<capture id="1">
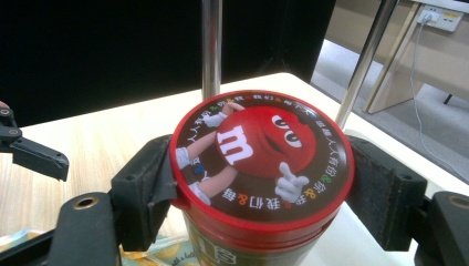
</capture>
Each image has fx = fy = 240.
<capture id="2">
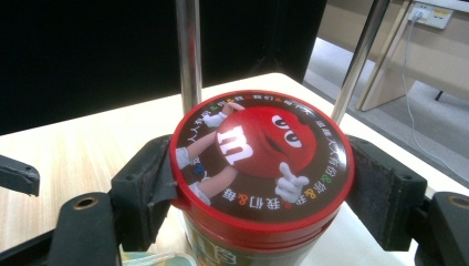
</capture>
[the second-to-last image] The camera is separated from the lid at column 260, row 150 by 7.9 cm.
